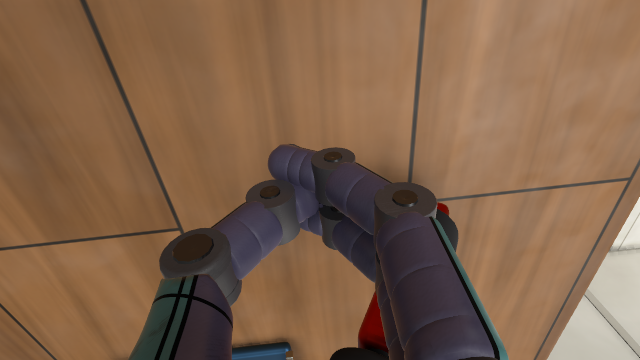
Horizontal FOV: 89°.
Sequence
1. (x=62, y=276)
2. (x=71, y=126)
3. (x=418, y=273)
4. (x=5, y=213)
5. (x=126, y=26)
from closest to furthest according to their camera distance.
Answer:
(x=418, y=273) < (x=126, y=26) < (x=71, y=126) < (x=5, y=213) < (x=62, y=276)

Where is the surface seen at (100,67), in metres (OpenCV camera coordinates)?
(-0.098, -0.050, 0.146)

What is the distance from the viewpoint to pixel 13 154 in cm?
16.6

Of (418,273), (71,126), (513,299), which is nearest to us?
(418,273)

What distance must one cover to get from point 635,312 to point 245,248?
1.715 meters

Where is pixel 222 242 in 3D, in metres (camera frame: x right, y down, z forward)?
(-0.020, 0.013, 0.066)

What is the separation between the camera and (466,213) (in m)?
0.210

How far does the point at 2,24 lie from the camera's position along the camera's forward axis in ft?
0.442

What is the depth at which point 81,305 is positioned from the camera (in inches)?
9.14

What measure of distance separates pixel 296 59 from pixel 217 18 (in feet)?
0.121

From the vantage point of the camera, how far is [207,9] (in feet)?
0.449

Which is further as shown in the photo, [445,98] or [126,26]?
[445,98]

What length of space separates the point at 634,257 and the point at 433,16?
1871 mm

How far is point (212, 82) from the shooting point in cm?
15.4

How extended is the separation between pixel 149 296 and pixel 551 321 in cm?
33.0

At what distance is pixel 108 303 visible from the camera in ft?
0.765

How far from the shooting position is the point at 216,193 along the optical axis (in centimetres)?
18.8

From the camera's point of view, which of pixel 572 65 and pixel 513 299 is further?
pixel 513 299

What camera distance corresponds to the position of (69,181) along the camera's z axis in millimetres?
177

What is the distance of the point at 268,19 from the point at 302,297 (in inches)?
7.41

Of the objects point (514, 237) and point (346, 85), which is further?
point (514, 237)

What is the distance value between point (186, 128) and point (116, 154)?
0.041m

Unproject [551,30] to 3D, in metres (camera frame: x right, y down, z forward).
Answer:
(0.107, -0.069, 0.152)
